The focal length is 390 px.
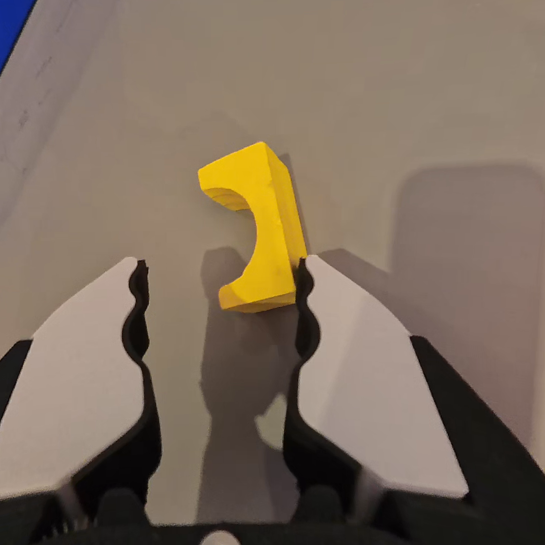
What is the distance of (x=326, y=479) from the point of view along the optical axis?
0.071 metres

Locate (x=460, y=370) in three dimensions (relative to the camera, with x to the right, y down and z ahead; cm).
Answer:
(6.4, 3.5, 14.6)

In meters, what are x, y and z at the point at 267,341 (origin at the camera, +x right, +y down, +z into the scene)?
(-0.004, 0.031, 0.171)

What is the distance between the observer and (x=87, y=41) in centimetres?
24.0

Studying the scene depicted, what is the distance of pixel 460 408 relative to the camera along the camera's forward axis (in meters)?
0.079

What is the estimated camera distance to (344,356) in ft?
0.292

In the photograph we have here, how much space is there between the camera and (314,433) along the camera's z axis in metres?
0.071

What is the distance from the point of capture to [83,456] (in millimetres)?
62

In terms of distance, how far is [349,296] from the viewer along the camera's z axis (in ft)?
0.361

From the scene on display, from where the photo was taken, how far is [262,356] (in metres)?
0.171

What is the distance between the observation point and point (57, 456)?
0.061 metres

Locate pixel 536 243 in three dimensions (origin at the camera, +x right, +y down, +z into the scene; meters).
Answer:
(0.087, -0.009, 0.145)
